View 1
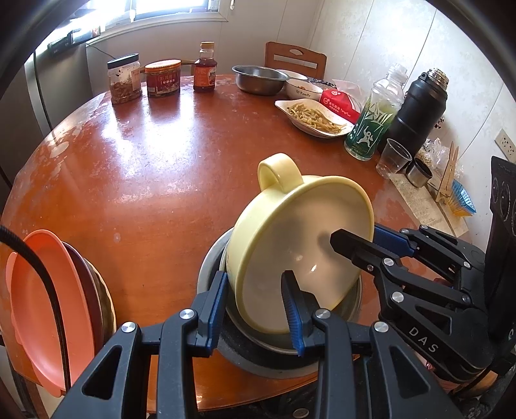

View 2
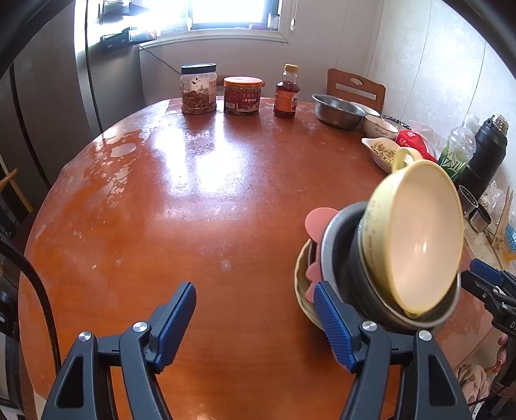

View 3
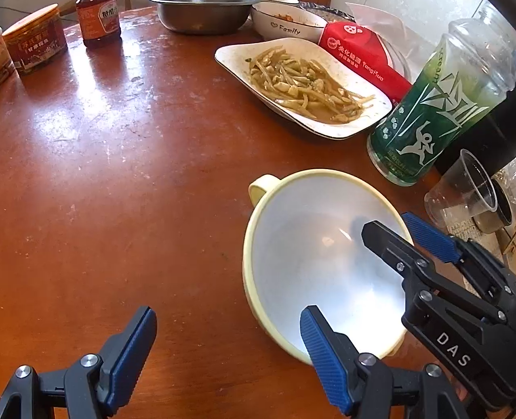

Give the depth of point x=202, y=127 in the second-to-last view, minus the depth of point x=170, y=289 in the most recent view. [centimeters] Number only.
30.0
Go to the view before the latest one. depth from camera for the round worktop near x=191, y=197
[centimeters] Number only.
27.5
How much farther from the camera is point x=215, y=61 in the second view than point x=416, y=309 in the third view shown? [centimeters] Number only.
96.0
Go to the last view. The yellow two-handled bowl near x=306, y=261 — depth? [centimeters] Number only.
15.7
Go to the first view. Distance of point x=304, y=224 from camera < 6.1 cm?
no
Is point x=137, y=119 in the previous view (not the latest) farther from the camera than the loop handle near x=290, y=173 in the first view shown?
yes
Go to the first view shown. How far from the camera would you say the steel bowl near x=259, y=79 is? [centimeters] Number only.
41.3
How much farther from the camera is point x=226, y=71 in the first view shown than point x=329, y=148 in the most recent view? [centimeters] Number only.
81.9
